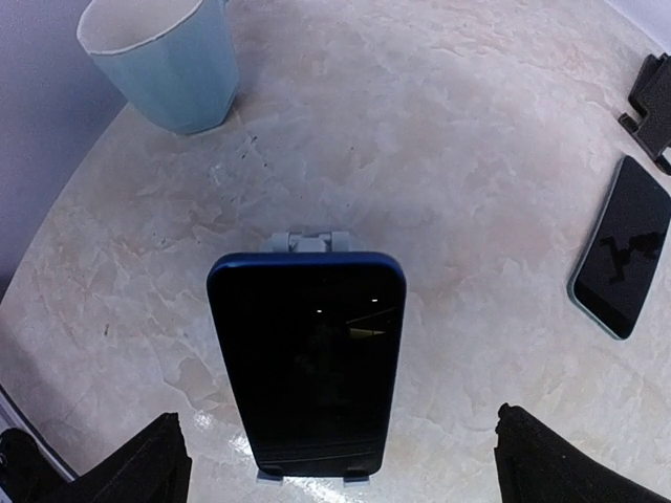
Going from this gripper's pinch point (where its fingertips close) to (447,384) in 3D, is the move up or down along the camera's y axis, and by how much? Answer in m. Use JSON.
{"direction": "down", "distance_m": 0.032}

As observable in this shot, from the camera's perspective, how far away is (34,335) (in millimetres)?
219

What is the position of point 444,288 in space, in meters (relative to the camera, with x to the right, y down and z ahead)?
(0.068, 0.023, 0.228)

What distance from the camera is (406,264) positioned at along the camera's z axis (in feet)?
0.759

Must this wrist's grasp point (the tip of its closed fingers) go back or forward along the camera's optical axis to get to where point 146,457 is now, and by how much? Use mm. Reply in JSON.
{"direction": "back", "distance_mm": 23}

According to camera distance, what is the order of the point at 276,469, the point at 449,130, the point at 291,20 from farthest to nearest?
the point at 291,20 → the point at 449,130 → the point at 276,469

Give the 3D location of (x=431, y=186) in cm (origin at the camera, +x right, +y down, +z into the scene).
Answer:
(6.4, -4.5, 24.2)

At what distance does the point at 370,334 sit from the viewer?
5.36 inches

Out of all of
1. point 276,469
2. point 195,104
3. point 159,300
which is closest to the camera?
point 276,469

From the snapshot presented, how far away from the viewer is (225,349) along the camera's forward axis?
137mm

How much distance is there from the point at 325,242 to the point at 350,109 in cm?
10.6

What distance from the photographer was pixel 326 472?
0.183 m

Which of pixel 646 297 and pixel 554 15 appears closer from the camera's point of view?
pixel 646 297

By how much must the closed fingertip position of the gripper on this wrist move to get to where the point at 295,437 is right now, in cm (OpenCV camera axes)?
(-2.2, 4.0, 7.1)

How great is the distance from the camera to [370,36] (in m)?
0.270

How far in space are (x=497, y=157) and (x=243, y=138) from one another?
0.183 metres

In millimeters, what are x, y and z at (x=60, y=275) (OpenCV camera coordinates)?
(-211, 18, 229)

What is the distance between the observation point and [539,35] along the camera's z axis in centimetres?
27.7

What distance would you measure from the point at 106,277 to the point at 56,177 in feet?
0.358

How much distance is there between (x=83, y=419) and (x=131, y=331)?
84 mm

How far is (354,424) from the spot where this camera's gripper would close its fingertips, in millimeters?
76

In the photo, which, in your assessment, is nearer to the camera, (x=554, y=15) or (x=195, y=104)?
(x=195, y=104)

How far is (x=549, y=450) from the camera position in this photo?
0.217 ft

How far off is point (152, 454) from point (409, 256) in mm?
189

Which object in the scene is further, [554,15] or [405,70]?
[554,15]

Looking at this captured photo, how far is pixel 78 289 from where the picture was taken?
227 millimetres

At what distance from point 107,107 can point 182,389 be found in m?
0.237
